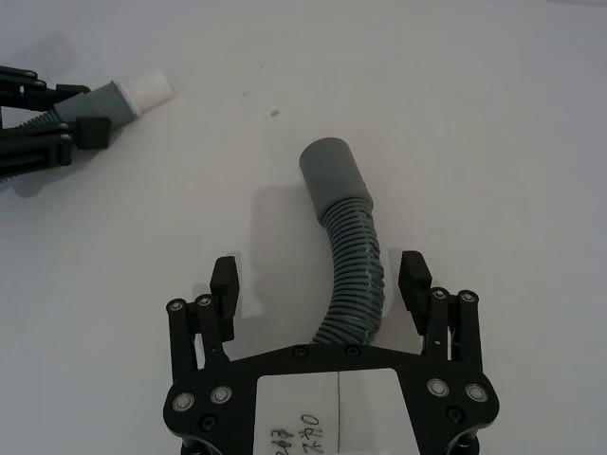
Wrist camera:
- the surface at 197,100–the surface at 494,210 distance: 0.172 m
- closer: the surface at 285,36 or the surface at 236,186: The surface at 236,186
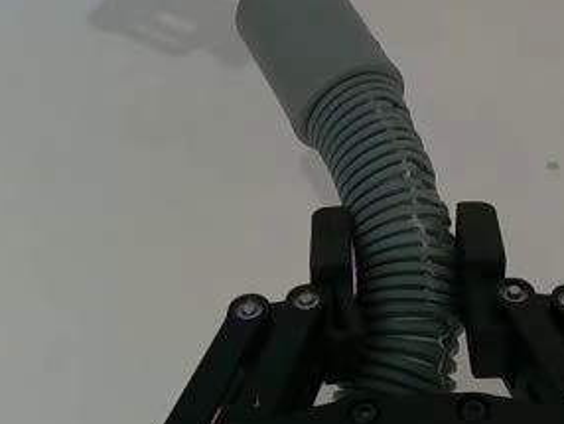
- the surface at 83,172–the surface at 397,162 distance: 0.202 m
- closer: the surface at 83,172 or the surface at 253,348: The surface at 253,348
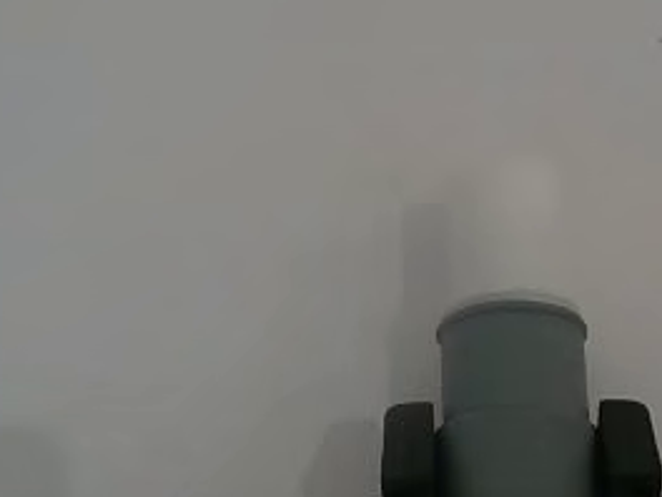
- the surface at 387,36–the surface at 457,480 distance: 0.103 m
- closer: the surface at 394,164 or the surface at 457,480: The surface at 457,480
